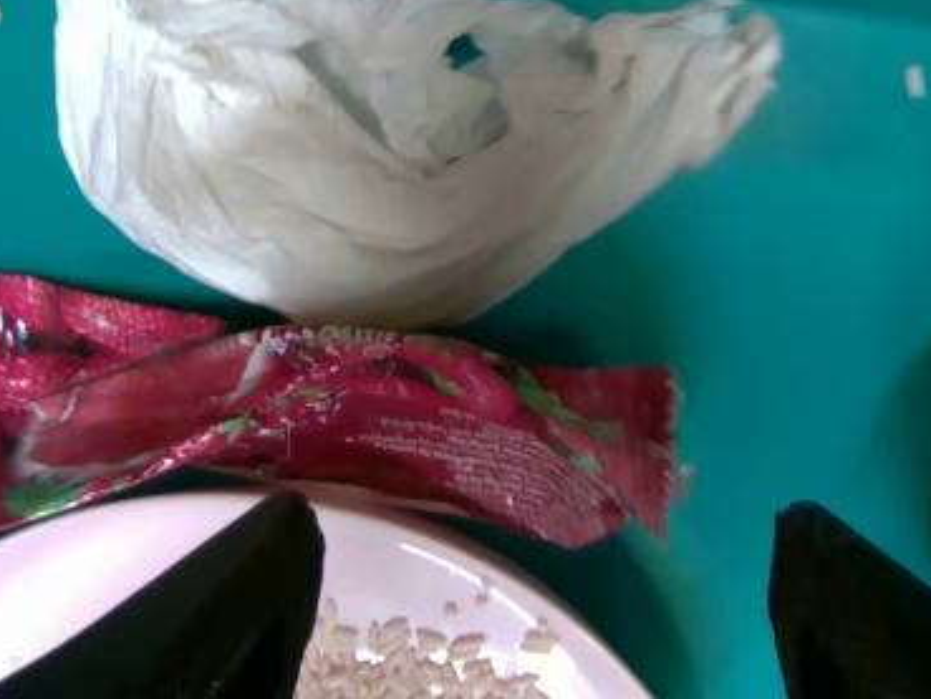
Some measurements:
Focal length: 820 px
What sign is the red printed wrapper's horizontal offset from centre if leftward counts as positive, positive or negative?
positive
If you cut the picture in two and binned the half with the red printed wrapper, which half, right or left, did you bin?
left
